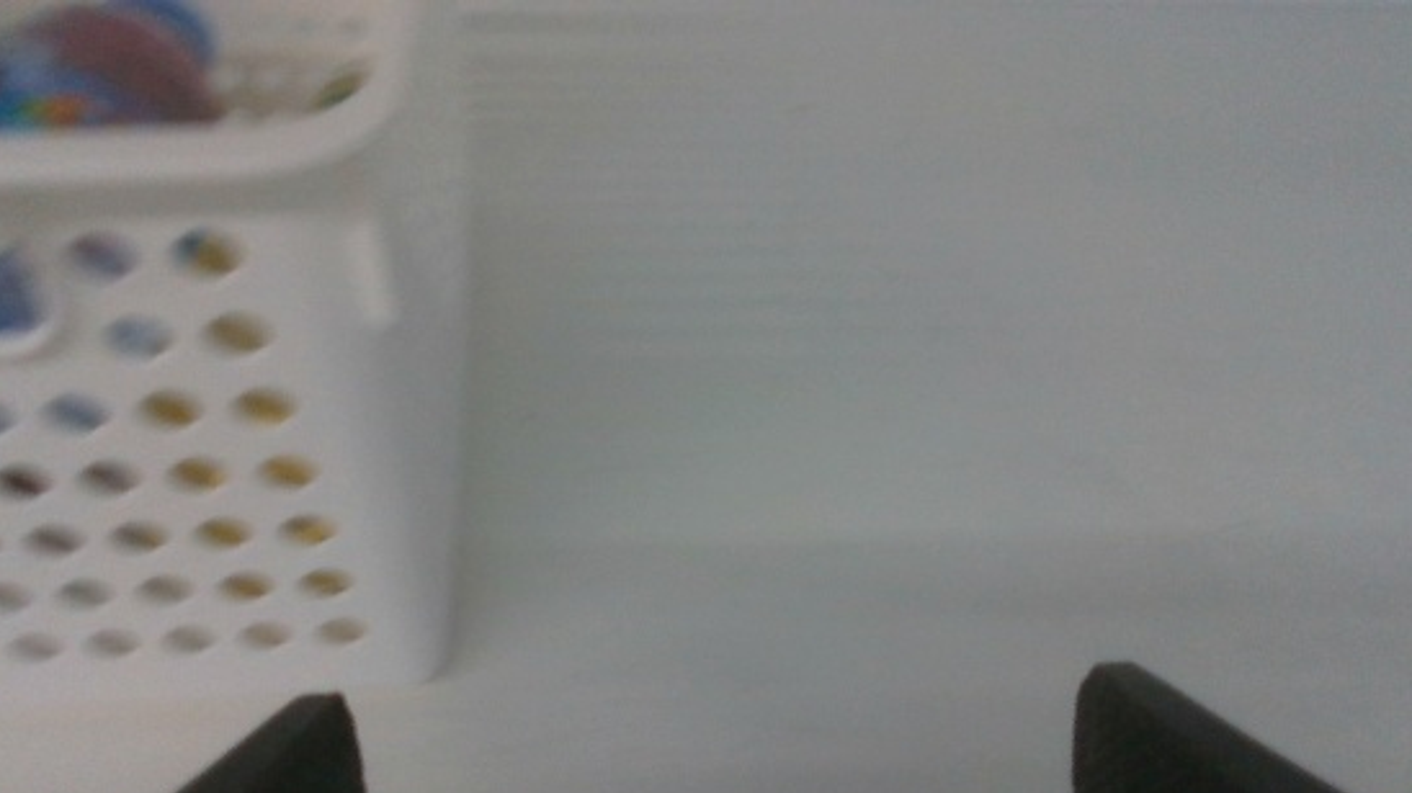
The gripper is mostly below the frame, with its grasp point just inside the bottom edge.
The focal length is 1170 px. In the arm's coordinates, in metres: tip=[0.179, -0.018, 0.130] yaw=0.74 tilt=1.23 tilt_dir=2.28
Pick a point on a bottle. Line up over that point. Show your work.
Bottle: at (101, 65)
Going straight down, the gripper lands: below the image
Gap right in the image ≈ -0.138 m
Gap up in the image ≈ 0.197 m
Image right, in the arm's axes = (cos(yaw), sin(yaw)) = (cos(0.74), sin(0.74)) = (0.738, 0.674)
Image up, in the arm's axes = (-sin(yaw), cos(yaw)) = (-0.674, 0.738)
Move = gap right × image right + gap up × image up = -0.138 × (0.738, 0.674) + 0.197 × (-0.674, 0.738) = (-0.235, 0.052) m
New position = tip + move = (0.179, -0.018) + (-0.235, 0.052) = (-0.056, 0.034) m
Length of the move = √((-0.235)² + 0.052²) = 0.241 m
Lined up before the move (within 0.02 m)? 0.241 ≥ 0.02, so no
